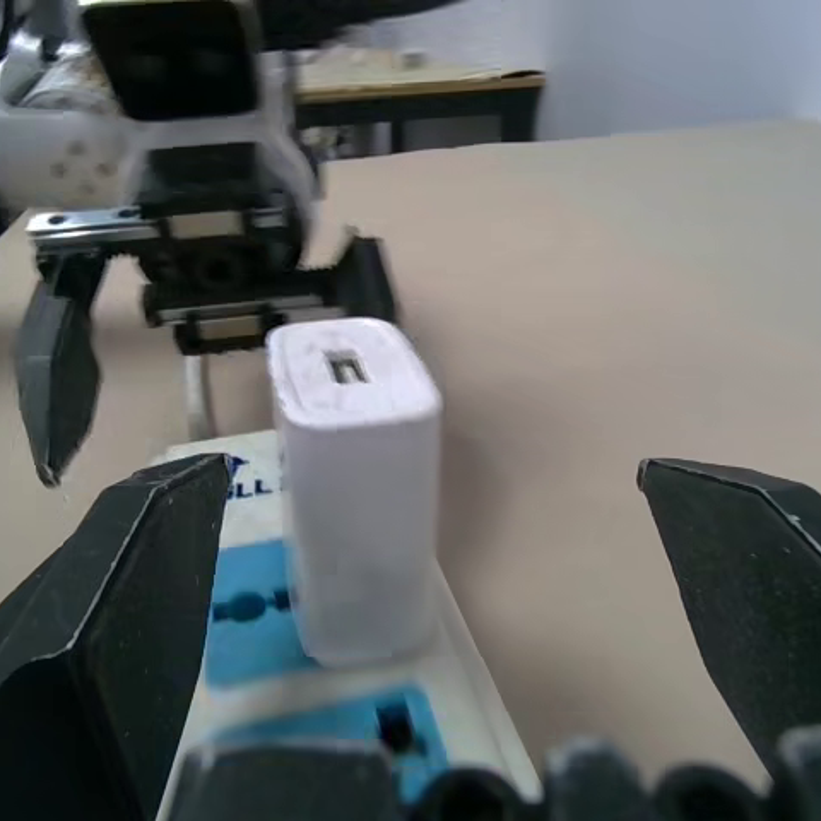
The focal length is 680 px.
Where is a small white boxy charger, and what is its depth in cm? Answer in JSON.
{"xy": [354, 392], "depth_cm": 11.1}
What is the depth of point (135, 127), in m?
0.193
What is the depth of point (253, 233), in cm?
19.0
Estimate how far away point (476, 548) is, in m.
0.182
